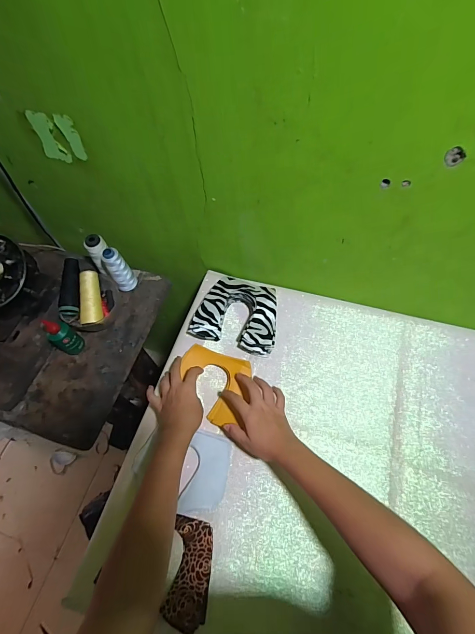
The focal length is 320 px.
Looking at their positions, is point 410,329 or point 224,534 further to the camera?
point 410,329

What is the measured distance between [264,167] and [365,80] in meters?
0.17

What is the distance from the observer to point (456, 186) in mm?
396

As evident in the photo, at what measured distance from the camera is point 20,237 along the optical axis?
90.5 cm

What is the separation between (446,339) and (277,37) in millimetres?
565

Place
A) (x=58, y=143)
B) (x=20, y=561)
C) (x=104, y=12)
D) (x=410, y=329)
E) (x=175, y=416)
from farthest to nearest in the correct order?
1. (x=20, y=561)
2. (x=410, y=329)
3. (x=58, y=143)
4. (x=175, y=416)
5. (x=104, y=12)

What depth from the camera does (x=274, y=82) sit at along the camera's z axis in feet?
1.19

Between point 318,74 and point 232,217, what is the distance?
0.26m

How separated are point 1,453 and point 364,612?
143.7 cm

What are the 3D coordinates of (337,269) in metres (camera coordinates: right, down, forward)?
(0.187, -0.088, 0.599)

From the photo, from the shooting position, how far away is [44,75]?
0.47m

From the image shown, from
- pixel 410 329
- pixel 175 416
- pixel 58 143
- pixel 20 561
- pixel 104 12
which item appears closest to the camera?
pixel 104 12

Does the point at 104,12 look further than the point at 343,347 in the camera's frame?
No

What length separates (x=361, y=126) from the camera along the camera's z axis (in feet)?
1.22

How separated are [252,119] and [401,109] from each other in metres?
0.17

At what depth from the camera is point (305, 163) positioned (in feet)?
1.45

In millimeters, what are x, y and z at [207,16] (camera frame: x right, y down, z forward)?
(-31, -312, 333)

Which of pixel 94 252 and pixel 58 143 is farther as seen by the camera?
pixel 94 252

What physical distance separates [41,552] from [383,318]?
55.11 inches

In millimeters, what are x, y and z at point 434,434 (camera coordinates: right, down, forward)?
(333, 198, 543)

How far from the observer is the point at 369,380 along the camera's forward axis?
0.60 m

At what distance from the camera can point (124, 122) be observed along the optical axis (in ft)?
1.56

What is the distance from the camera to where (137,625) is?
302mm
